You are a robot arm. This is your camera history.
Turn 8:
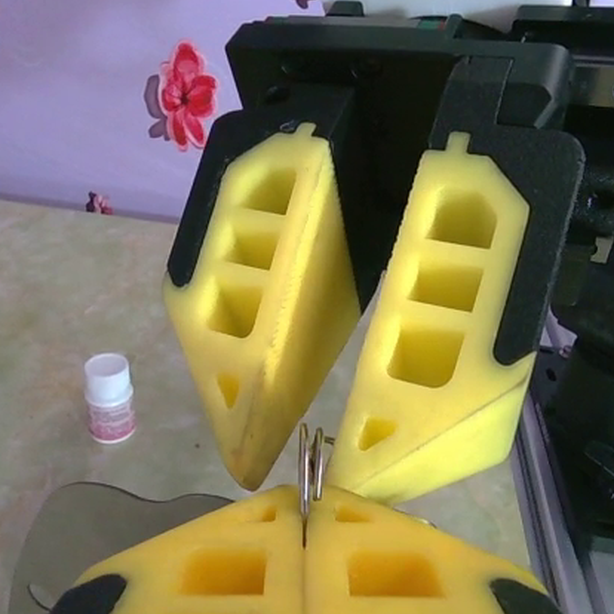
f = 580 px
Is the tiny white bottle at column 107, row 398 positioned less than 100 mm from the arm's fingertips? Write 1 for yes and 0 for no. 0
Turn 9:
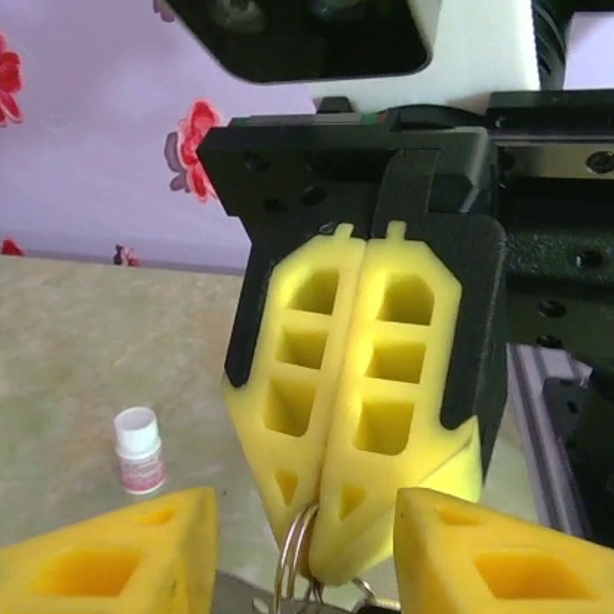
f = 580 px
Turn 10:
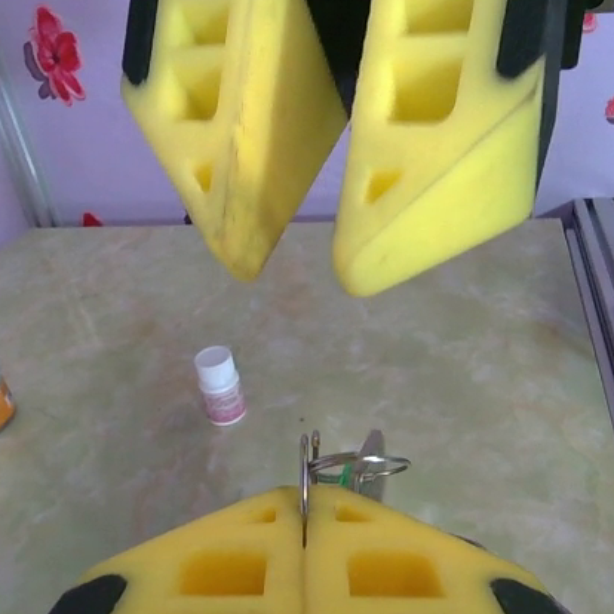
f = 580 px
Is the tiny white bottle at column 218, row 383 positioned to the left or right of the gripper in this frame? left
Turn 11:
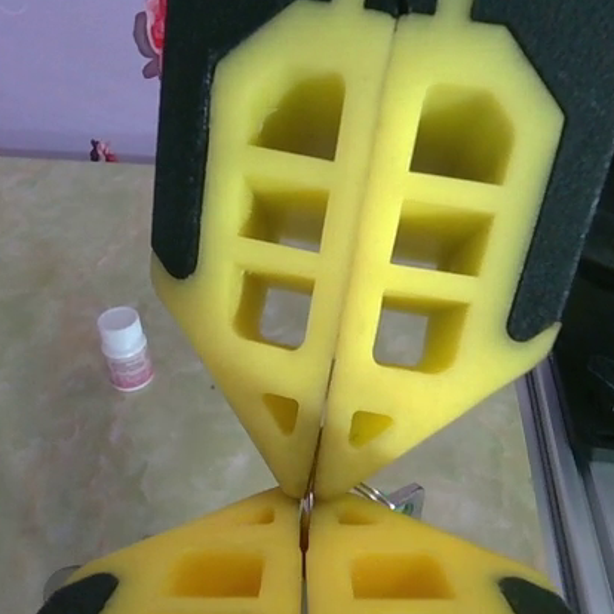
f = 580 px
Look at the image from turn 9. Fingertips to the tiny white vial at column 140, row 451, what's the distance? 294 mm
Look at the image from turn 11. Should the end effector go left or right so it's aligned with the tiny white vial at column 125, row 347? left
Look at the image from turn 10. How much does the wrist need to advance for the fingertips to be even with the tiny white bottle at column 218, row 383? 246 mm
